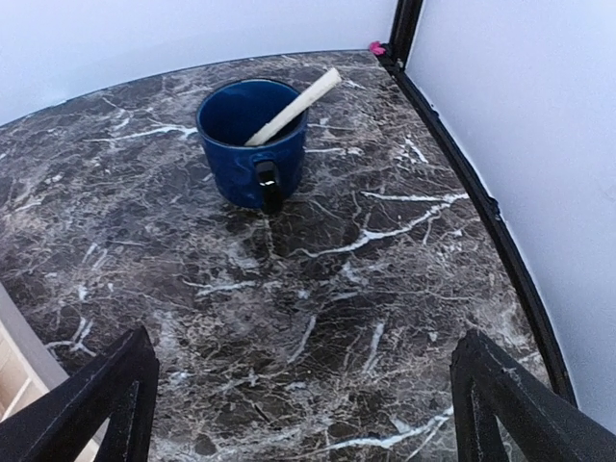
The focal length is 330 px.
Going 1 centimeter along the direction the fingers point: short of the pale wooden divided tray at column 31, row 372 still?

Yes.

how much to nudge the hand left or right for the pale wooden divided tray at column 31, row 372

Left: 7.4 inches.

